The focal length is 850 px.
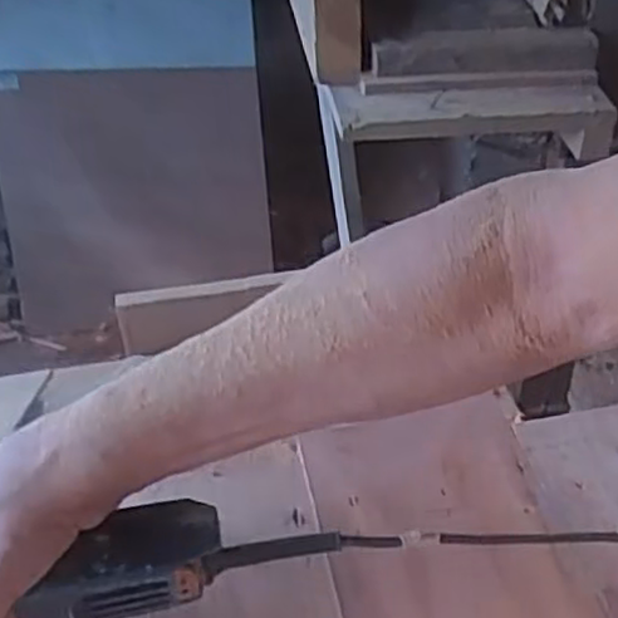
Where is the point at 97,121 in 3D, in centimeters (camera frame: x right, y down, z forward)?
(-47.9, -43.0, 209.9)

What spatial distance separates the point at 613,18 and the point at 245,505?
0.743m

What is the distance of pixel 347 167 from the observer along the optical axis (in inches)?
42.12

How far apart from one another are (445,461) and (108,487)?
254 millimetres

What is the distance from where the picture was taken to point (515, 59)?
0.941 metres

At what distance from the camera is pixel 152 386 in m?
0.397

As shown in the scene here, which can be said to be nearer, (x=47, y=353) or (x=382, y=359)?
(x=382, y=359)

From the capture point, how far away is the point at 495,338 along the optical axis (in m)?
0.365

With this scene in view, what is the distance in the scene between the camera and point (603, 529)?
523mm

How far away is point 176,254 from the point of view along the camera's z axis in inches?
92.56

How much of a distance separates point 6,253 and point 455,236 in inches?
79.93

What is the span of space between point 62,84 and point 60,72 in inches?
1.44

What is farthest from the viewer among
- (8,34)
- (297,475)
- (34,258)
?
(34,258)

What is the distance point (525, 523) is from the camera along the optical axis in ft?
1.745

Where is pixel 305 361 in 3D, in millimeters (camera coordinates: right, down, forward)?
(-1, 24, 380)

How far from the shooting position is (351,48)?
921 millimetres

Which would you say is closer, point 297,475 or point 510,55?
point 297,475

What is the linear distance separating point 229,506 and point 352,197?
25.14 inches

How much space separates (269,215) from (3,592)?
2.113m

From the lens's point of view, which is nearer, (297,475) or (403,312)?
(403,312)

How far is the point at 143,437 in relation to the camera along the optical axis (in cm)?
39.3

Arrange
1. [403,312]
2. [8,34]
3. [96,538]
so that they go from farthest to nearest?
1. [8,34]
2. [96,538]
3. [403,312]

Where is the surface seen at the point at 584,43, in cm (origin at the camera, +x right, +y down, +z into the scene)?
(31.3, -30.1, 94.9)
